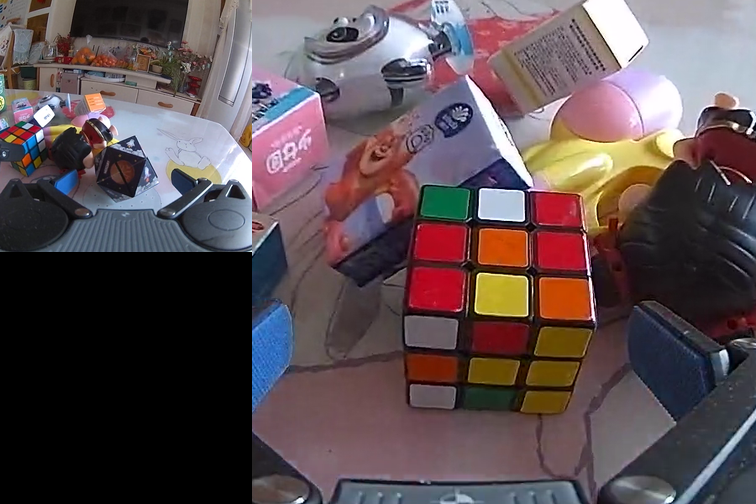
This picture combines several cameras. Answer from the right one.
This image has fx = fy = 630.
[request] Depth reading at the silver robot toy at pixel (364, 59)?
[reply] 0.298 metres
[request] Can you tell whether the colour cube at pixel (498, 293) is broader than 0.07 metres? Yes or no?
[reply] No
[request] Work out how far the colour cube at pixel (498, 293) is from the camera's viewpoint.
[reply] 0.170 metres
